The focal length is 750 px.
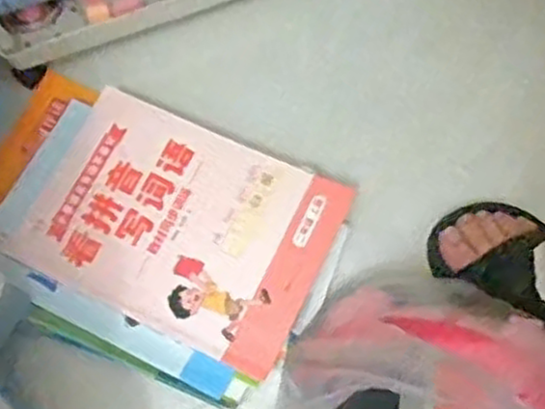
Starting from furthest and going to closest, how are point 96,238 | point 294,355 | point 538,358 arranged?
point 96,238 > point 294,355 > point 538,358

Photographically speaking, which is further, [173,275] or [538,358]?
[173,275]

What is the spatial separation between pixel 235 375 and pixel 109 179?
0.703ft

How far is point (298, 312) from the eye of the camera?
0.65 m

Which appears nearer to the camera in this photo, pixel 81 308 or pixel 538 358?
pixel 538 358

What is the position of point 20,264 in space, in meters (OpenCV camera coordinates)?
(-0.223, 0.053, 0.671)

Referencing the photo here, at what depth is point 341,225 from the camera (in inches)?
27.19

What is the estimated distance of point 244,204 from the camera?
688mm

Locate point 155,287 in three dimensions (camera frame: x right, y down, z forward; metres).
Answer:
(-0.102, 0.073, 0.659)

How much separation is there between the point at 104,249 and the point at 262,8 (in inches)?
12.54

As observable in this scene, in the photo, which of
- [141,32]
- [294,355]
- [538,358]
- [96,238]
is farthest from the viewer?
[141,32]

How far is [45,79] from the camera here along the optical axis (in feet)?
2.40

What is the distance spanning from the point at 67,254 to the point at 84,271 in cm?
2.3

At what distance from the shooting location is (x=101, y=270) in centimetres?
66.7

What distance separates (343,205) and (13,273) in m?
0.30

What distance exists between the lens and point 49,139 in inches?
28.40

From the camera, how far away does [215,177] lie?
0.70 m

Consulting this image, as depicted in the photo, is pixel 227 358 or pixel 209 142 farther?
pixel 209 142

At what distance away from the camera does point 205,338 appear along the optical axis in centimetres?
64.2

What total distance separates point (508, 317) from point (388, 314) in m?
0.09

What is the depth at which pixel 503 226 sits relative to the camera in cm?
68.6

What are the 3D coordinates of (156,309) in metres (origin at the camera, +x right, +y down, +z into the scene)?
(-0.100, 0.091, 0.653)

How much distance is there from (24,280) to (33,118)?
0.537 ft
